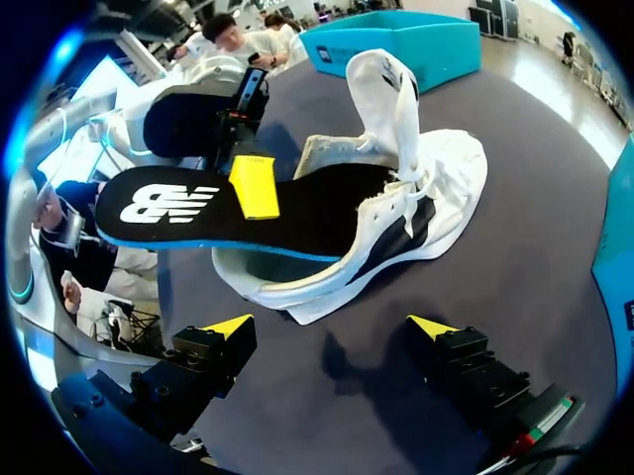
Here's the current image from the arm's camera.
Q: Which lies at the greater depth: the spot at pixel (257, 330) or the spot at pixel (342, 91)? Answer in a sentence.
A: Between the spot at pixel (257, 330) and the spot at pixel (342, 91), the object deeper in the scene is the spot at pixel (342, 91).
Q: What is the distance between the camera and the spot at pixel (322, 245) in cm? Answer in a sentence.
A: From where the picture was taken, the spot at pixel (322, 245) is about 13.5 centimetres away.
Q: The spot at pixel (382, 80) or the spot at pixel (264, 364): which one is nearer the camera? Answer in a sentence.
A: Weighing the spot at pixel (382, 80) against the spot at pixel (264, 364) for camera distance, the nearer is the spot at pixel (382, 80).
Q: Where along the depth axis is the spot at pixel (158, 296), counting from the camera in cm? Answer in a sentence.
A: As far as I can tell, the spot at pixel (158, 296) is 33.5 centimetres from the camera.
